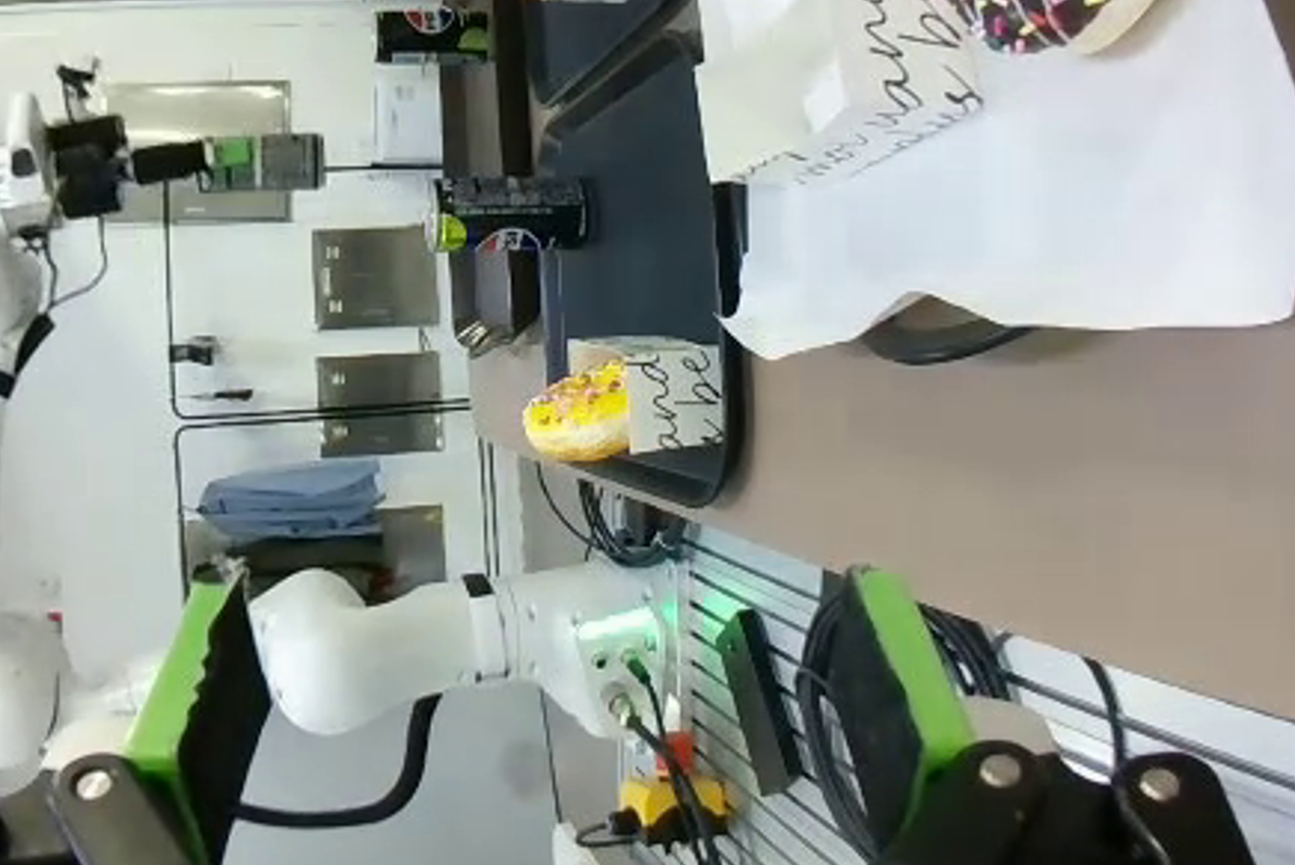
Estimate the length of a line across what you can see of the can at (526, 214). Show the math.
Actual size ~ 11.0 cm
Endpoints: (432, 214), (586, 214)
Size in the image = 586 - 432 = 154 px
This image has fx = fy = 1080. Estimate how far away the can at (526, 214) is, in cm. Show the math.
Depth = focal length * actual size / size in the image = 1080 * 11.0 / 154 = 77.1 cm
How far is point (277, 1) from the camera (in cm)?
379.8
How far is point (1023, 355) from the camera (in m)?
0.34
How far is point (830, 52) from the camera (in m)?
0.34
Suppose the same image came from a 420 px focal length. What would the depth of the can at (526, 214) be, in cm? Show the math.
Depth = focal length * actual size / size in the image = 420 * 11.0 / 154 = 30.0 cm
